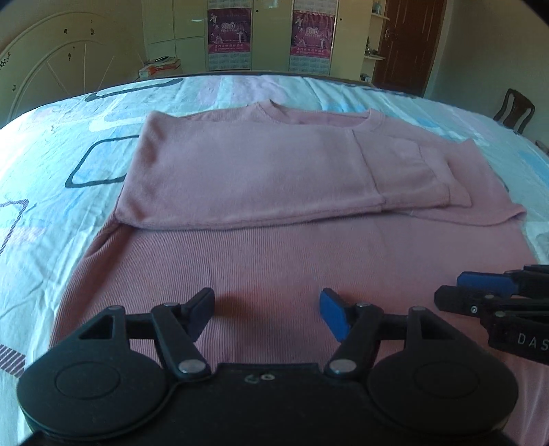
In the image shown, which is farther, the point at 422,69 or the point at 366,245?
the point at 422,69

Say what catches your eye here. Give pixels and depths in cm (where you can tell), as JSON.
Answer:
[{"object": "pink long-sleeved sweater", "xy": [261, 261], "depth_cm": 18.5}, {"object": "chair", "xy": [515, 110]}, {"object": "brown door", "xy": [408, 45], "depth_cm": 211.6}, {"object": "bed sheet", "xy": [69, 144], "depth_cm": 30.5}]

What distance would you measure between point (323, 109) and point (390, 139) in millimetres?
128

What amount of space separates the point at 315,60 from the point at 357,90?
2058mm

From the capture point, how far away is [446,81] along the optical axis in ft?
7.206

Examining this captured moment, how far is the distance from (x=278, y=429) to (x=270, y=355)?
105 millimetres

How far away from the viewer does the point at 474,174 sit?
287 millimetres

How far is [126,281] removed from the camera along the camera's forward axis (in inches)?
6.65

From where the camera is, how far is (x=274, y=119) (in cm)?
32.9

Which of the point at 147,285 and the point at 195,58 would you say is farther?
the point at 195,58

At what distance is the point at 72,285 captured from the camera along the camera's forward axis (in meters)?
0.153

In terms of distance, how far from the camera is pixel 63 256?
180 millimetres

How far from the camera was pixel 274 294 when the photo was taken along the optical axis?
168mm

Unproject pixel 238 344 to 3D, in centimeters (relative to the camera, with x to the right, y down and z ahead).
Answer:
(-1.8, 6.8, 14.4)

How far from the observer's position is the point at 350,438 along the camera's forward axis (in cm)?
3.7

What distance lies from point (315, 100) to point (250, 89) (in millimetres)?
123

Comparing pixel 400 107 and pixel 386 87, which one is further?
pixel 386 87

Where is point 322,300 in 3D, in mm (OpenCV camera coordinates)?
(32, 40, 147)
